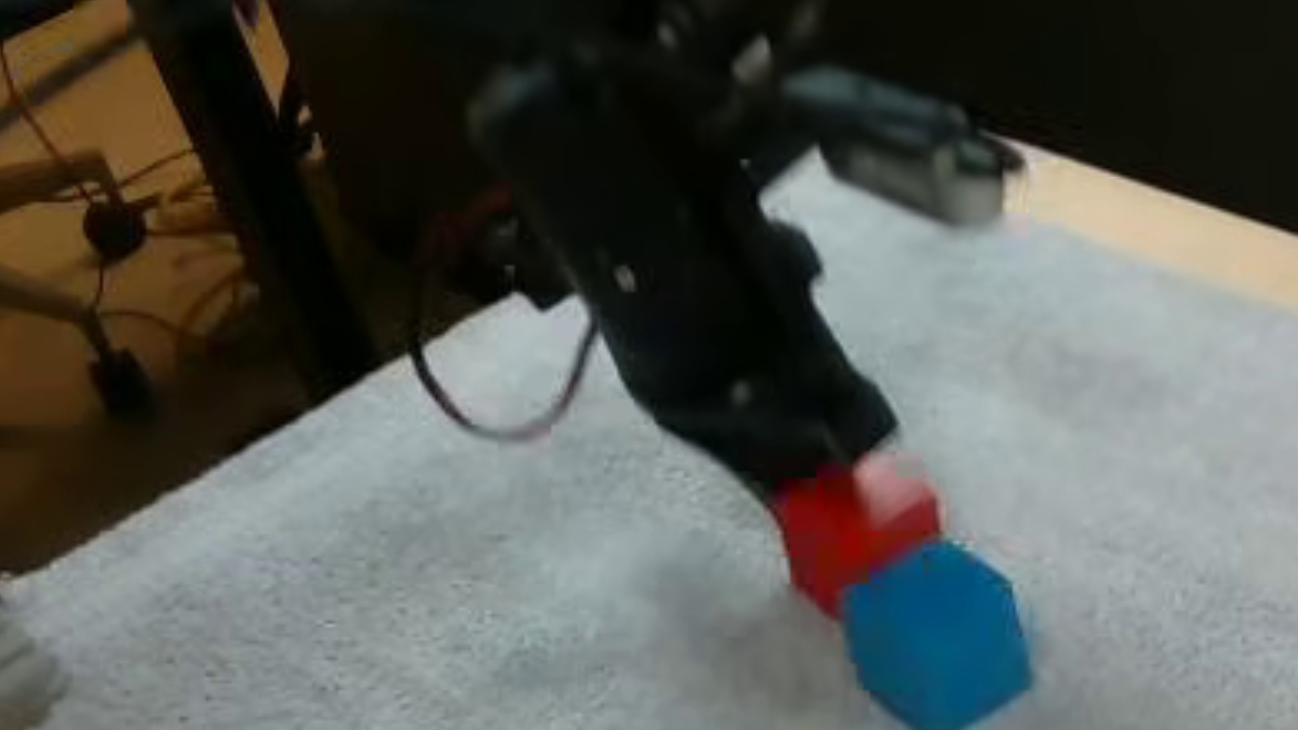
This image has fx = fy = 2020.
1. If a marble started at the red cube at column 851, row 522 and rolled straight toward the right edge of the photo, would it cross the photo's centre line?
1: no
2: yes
1
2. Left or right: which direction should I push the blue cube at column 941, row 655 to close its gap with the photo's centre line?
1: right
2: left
2
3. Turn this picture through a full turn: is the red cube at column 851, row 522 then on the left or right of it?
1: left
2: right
2
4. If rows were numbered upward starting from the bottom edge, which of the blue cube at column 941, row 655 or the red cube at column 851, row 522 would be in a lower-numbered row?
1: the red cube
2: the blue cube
2
